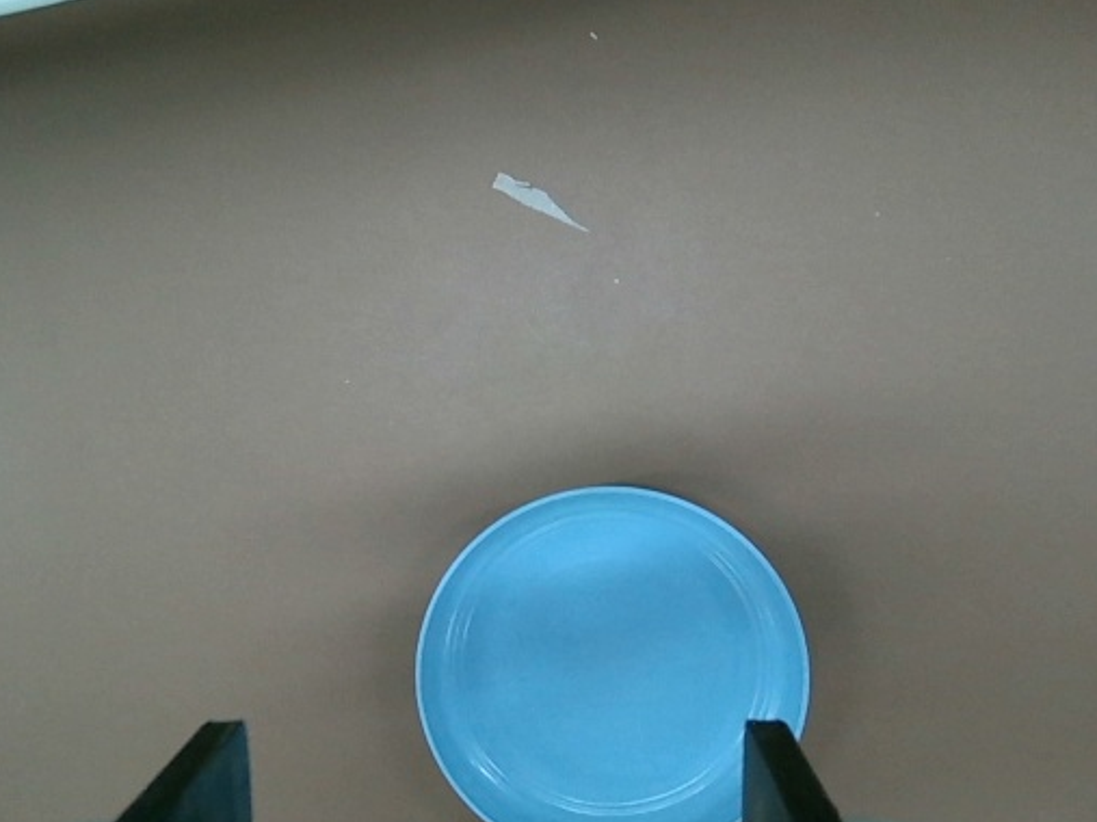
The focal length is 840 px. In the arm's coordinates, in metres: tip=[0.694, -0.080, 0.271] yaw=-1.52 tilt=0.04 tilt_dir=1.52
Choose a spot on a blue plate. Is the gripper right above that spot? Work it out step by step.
Blue plate: pixel (604, 639)
Spot straight below the gripper: (553, 504)
Gap right in the image ≈ 0.024 m
Gap up in the image ≈ -0.075 m
Image right, in the arm's axes = (cos(yaw), sin(yaw)) = (cos(-1.52), sin(-1.52)) = (0.051, -0.999)
Image up, in the arm's axes = (-sin(yaw), cos(yaw)) = (0.999, 0.051)
Move = gap right * image right + gap up * image up = 0.024 * (0.051, -0.999) + (-0.075) * (0.999, 0.051) = (-0.074, -0.028) m
Goal = tip + move = (0.694, -0.080) + (-0.074, -0.028) = (0.620, -0.108) m
Distance to move = sqrt((-0.074)^2 + (-0.028)^2) = 0.079 m
Lined up (within 0.02 m)? 0.079 >= 0.02, so no
